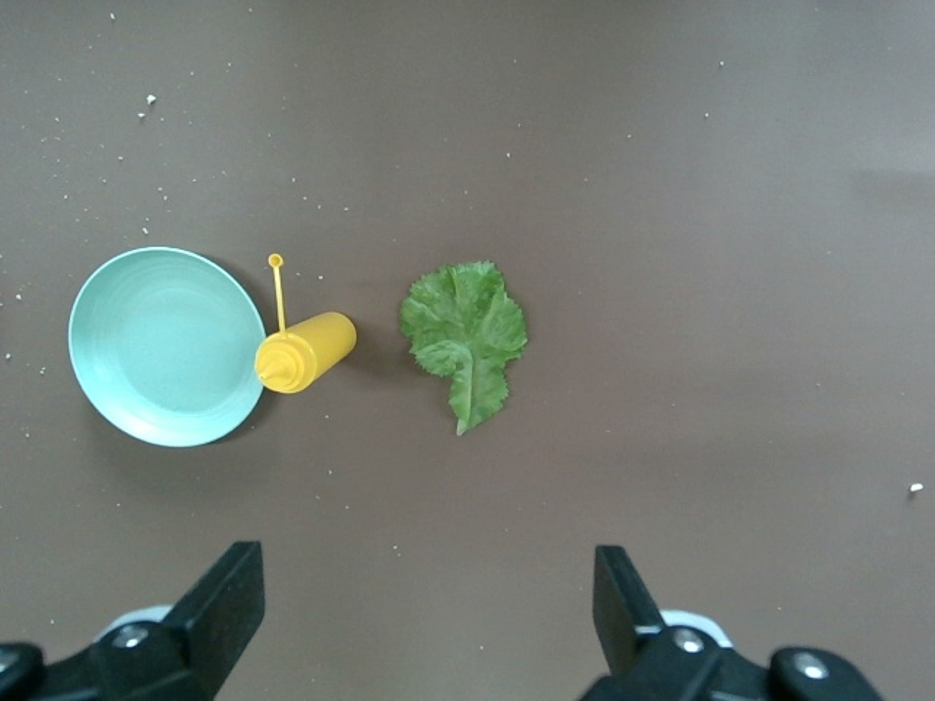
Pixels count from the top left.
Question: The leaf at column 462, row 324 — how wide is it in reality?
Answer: Probably around 0.11m.

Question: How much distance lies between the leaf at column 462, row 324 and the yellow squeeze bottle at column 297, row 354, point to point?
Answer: Somewhere around 0.18m.

